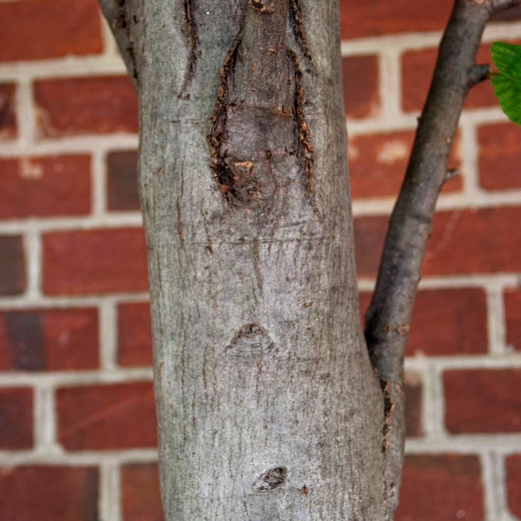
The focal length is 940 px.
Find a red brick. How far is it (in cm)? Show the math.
Location: (445, 322)
Opposite edges: (361, 312), (486, 324)
Size in pixels = √((486 - 361)² + (324 - 312)²) = 126 px
Real size ≈ 10.5 cm
Distance from the camera = focal length × real size / size in pixels = 940 × 10.5 / 126 = 78.3 cm
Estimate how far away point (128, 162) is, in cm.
81.6
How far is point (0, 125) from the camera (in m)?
0.833
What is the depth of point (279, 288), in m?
0.413
